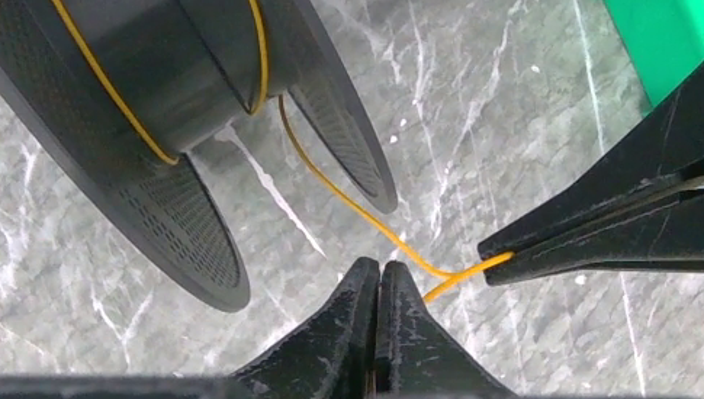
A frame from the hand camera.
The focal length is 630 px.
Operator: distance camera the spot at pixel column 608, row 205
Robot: 146 mm
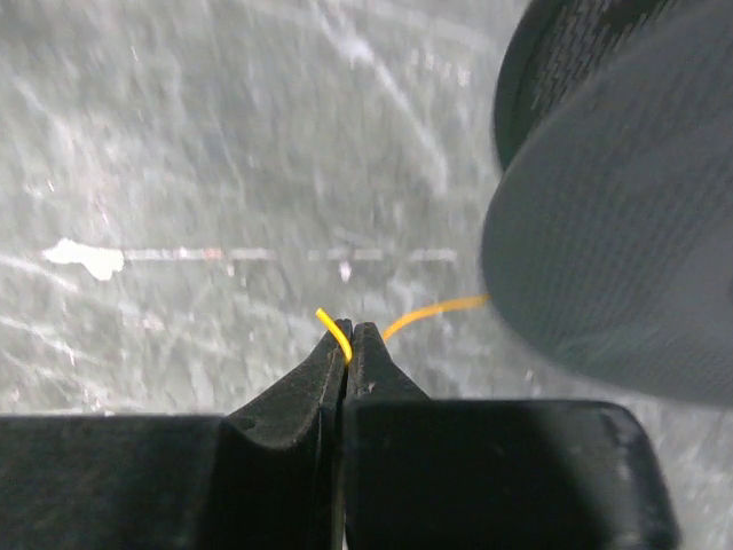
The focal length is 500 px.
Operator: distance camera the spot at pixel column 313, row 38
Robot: 269 mm
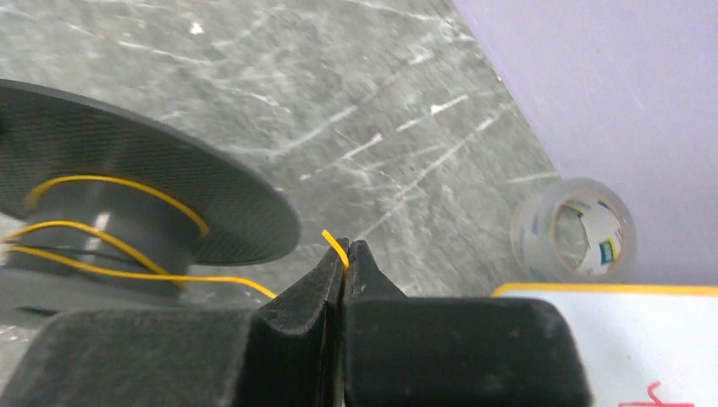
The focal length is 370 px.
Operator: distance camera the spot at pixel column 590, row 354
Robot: 278 mm
